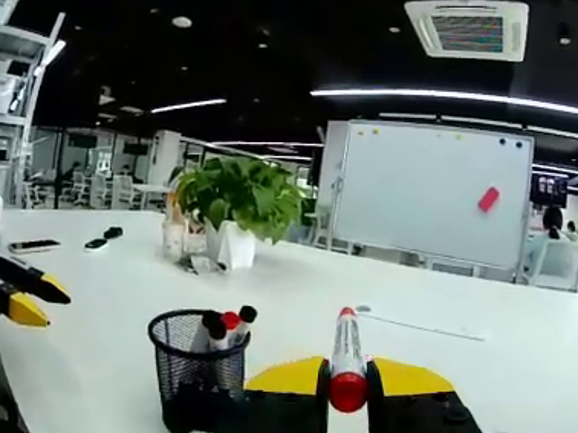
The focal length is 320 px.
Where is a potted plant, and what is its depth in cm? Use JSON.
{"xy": [245, 199], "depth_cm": 75.6}
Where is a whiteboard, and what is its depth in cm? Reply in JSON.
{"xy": [415, 184], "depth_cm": 143.4}
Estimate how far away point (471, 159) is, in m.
1.321
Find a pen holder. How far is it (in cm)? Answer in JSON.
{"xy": [201, 383], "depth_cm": 20.7}
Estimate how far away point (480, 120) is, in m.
4.612
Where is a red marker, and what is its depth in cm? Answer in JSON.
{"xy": [347, 369], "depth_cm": 10.2}
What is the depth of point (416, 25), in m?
2.264
